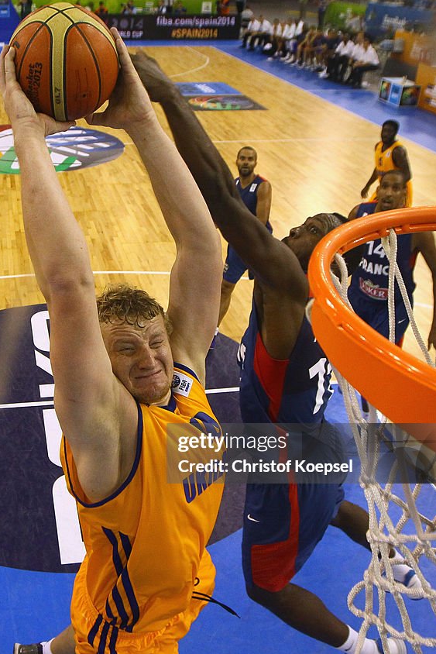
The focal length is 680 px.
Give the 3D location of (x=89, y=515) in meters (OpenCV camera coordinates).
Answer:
(-0.35, 0.51, 1.83)

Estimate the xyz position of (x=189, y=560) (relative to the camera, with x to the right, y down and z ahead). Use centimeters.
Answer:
(-8, 69, 200)

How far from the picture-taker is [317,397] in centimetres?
278

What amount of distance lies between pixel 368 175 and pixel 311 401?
25.4 ft

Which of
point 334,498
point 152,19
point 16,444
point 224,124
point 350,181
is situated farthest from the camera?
point 152,19

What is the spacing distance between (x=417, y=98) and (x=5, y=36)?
39.8ft

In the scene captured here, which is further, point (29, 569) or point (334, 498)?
point (29, 569)

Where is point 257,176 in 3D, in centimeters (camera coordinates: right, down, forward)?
(31, -119, 536)

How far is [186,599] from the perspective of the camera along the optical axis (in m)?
2.12

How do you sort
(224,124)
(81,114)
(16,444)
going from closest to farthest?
1. (81,114)
2. (16,444)
3. (224,124)

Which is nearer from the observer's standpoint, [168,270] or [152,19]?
[168,270]

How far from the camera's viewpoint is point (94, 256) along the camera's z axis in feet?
22.6

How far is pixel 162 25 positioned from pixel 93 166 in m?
13.2

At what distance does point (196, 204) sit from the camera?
202cm

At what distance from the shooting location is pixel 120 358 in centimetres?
194

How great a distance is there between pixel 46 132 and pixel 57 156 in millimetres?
8790

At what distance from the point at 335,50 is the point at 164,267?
42.7 feet

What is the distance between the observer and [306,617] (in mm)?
2897

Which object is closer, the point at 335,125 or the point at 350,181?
the point at 350,181

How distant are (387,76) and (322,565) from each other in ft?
51.4

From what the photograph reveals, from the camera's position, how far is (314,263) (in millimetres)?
2114

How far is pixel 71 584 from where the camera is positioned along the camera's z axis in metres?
3.39

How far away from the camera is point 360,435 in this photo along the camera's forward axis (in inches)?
82.9
